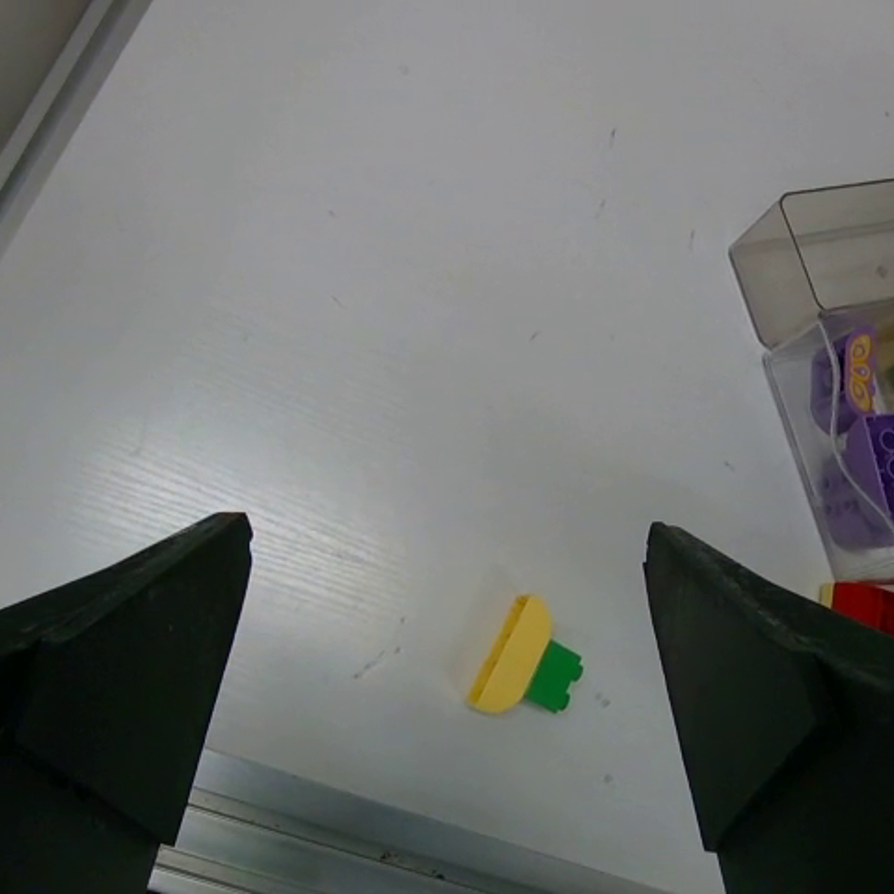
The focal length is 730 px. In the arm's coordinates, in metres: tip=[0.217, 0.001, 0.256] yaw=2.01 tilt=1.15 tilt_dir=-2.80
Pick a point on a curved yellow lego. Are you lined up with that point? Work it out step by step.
Curved yellow lego: pixel (503, 678)
Where the gripper would land if lowered vertically: (361, 603)
Gap right in the image ~ 0.069 m
Gap up in the image ~ -0.037 m
Image right, in the arm's axes = (cos(yaw), sin(yaw)) = (cos(2.01), sin(2.01)) = (-0.425, 0.905)
Image up, in the arm's axes = (-sin(yaw), cos(yaw)) = (-0.905, -0.425)
Move = gap right * image right + gap up * image up = 0.069 * (-0.425, 0.905) + (-0.037) * (-0.905, -0.425) = (0.004, 0.078) m
New position = tip + move = (0.217, 0.001) + (0.004, 0.078) = (0.221, 0.079) m
Distance to move = sqrt(0.004**2 + 0.078**2) = 0.078 m
Lined up (within 0.02 m)? 0.078 >= 0.02, so no
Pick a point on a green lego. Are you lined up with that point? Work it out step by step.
Green lego: pixel (561, 669)
Where the gripper would land if lowered vertically: (361, 603)
Gap right in the image ~ 0.100 m
Gap up in the image ~ -0.032 m
Image right, in the arm's axes = (cos(yaw), sin(yaw)) = (cos(2.01), sin(2.01)) = (-0.425, 0.905)
Image up, in the arm's axes = (-sin(yaw), cos(yaw)) = (-0.905, -0.425)
Move = gap right * image right + gap up * image up = 0.100 * (-0.425, 0.905) + (-0.032) * (-0.905, -0.425) = (-0.014, 0.104) m
New position = tip + move = (0.217, 0.001) + (-0.014, 0.104) = (0.203, 0.105) m
Distance to move = sqrt((-0.014)**2 + 0.104**2) = 0.105 m
Lined up (within 0.02 m)? 0.105 >= 0.02, so no
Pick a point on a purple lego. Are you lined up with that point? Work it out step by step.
Purple lego: pixel (852, 377)
Where the gripper would land if lowered vertically: (361, 603)
Gap right in the image ~ 0.284 m
Gap up in the image ~ 0.137 m
Image right, in the arm's axes = (cos(yaw), sin(yaw)) = (cos(2.01), sin(2.01)) = (-0.425, 0.905)
Image up, in the arm's axes = (-sin(yaw), cos(yaw)) = (-0.905, -0.425)
Move = gap right * image right + gap up * image up = 0.284 * (-0.425, 0.905) + 0.137 * (-0.905, -0.425) = (-0.245, 0.199) m
New position = tip + move = (0.217, 0.001) + (-0.245, 0.199) = (-0.028, 0.200) m
Distance to move = sqrt((-0.245)**2 + 0.199**2) = 0.316 m
Lined up (within 0.02 m)? 0.316 >= 0.02, so no
